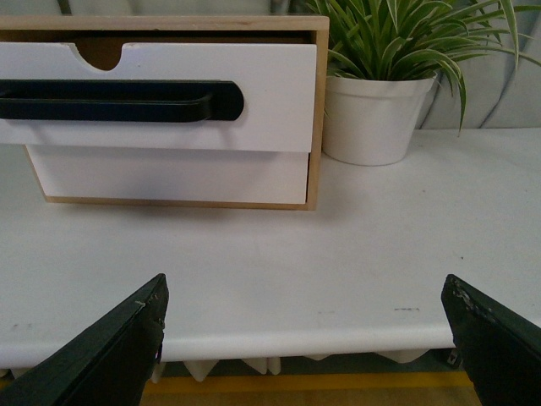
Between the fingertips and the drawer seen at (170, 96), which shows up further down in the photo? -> the fingertips
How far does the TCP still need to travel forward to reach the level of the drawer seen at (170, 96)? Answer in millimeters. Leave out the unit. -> 179
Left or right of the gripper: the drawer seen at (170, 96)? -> left
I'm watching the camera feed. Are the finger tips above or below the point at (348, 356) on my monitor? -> above
